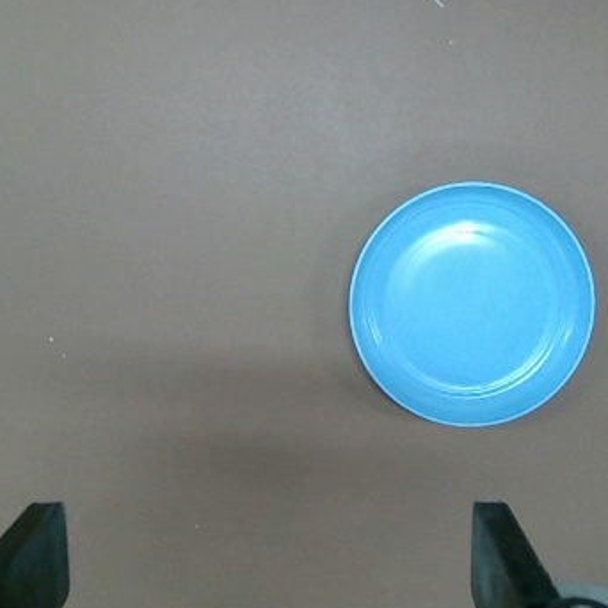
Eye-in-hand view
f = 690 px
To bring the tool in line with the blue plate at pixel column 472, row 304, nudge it right.
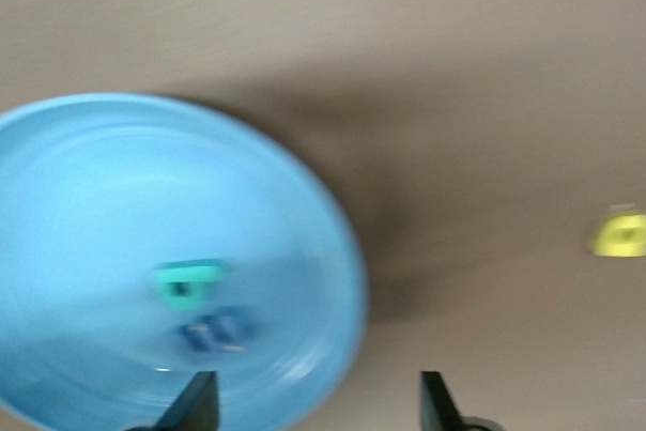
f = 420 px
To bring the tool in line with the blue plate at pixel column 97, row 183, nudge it left.
